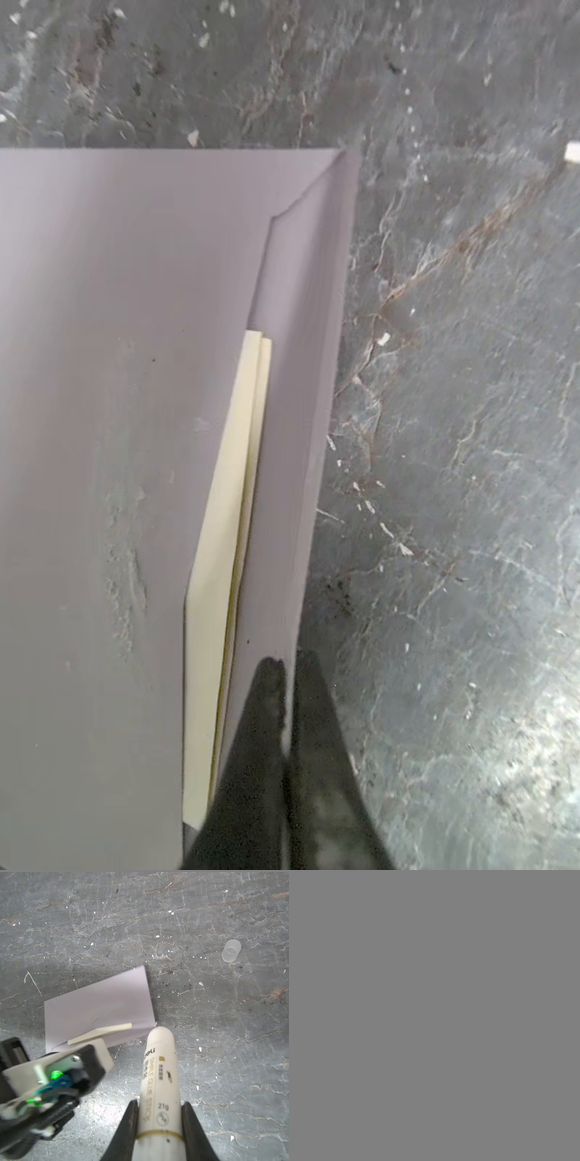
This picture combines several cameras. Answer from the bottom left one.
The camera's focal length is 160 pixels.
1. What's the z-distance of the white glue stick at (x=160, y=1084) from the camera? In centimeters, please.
The depth is 9.2 cm.
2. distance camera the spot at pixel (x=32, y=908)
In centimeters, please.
41.1 cm, roughly.
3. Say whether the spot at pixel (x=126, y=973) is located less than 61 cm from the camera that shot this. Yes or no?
yes
